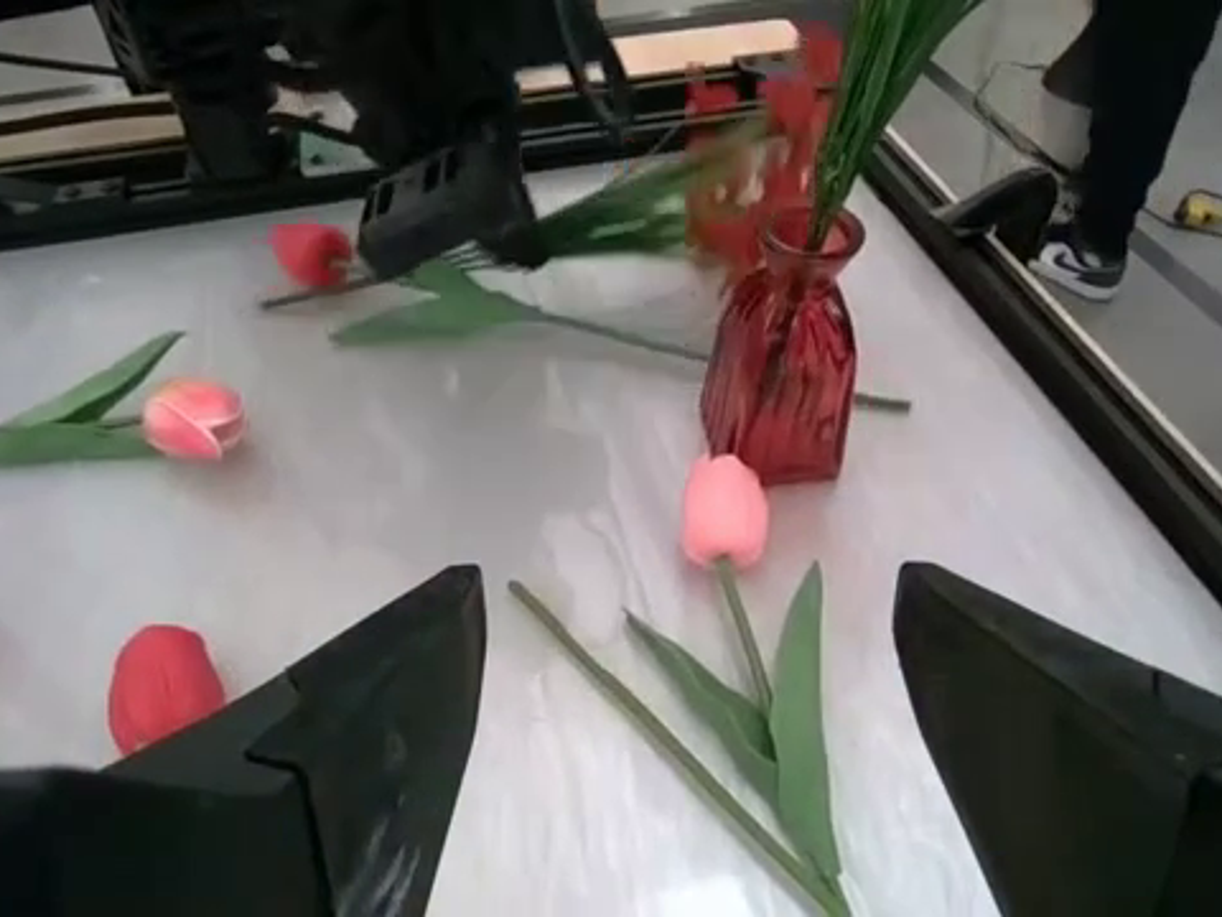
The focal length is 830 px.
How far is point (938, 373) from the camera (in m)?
0.393
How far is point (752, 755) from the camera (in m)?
0.270
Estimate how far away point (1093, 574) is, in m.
0.321
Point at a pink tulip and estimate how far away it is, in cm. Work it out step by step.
Pixel: (724, 510)
Endpoints: (725, 457), (725, 559)
Apparent size = 559 − 457 = 102 px
Actual size ≈ 4.0 cm
Depth = focal length × actual size ÷ apparent size = 830 × 4.0 ÷ 102 = 32.5 cm
